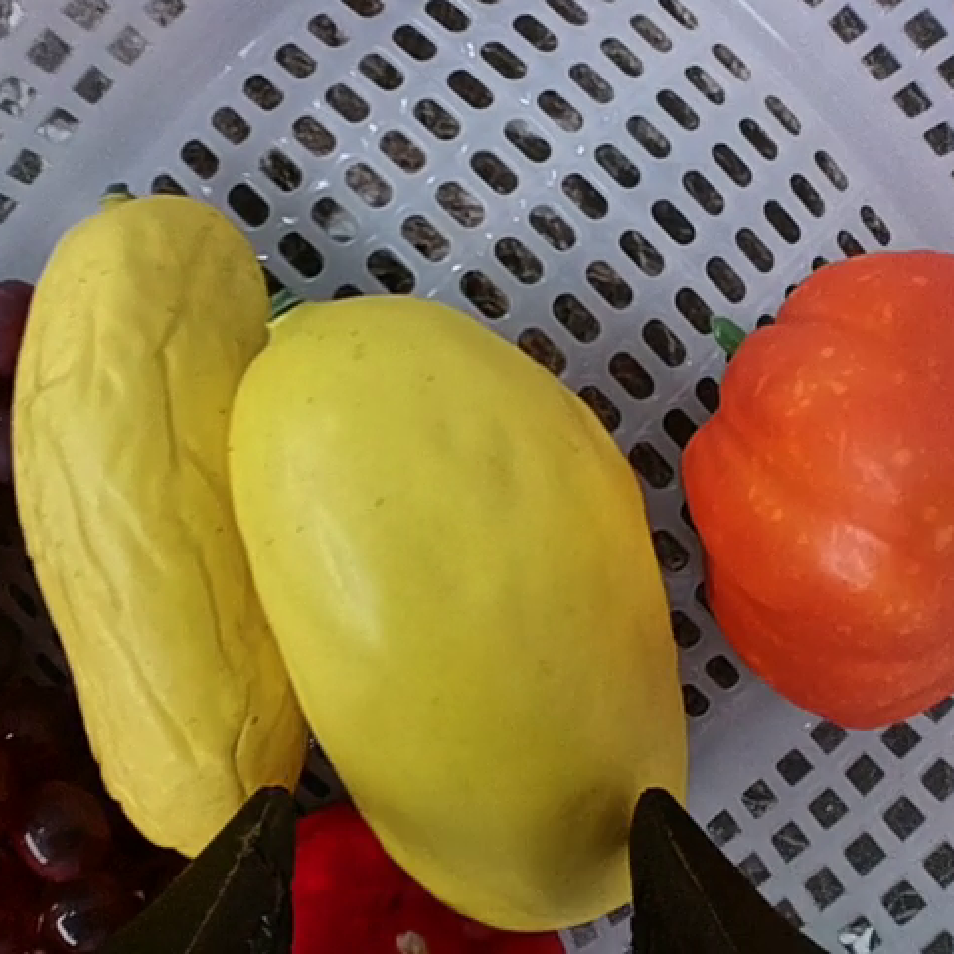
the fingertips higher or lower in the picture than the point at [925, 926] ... higher
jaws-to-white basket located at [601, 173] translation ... right by 3 cm / up by 9 cm / forward by 8 cm
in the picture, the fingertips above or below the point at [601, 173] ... below
